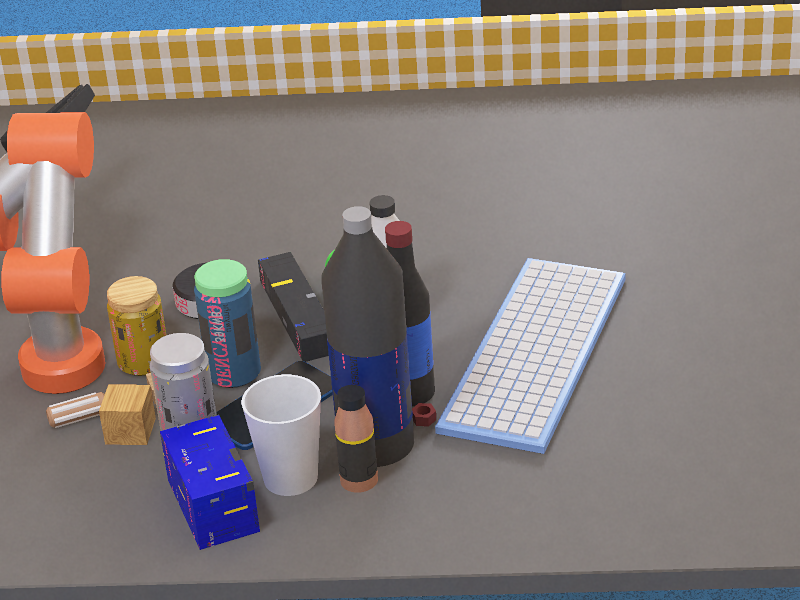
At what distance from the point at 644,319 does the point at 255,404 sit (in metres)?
0.530

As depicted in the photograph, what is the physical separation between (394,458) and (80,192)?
0.763m

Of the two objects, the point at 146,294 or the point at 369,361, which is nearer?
the point at 369,361

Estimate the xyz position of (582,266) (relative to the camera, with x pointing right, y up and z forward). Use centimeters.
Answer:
(23.3, 4.3, 241.9)

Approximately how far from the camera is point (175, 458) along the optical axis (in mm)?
2059

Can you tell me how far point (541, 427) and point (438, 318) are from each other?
10.60 inches

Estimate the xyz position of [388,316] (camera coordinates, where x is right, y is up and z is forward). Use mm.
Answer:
(-12, -18, 2032)

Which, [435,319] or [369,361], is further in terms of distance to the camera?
[435,319]

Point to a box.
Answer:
(210,482)

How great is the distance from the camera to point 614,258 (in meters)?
2.454

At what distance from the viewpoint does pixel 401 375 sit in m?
2.089

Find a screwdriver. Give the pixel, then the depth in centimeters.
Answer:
(74, 410), 222.4 centimeters

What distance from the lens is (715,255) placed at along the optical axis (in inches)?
96.31

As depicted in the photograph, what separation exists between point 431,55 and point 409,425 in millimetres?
849

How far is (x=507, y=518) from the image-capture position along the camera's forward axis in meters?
2.057

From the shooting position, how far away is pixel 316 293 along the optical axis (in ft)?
7.969

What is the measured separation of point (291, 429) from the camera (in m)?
2.041

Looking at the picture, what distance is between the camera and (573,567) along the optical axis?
198.8 cm

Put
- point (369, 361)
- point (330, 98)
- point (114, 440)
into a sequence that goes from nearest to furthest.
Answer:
point (369, 361), point (114, 440), point (330, 98)
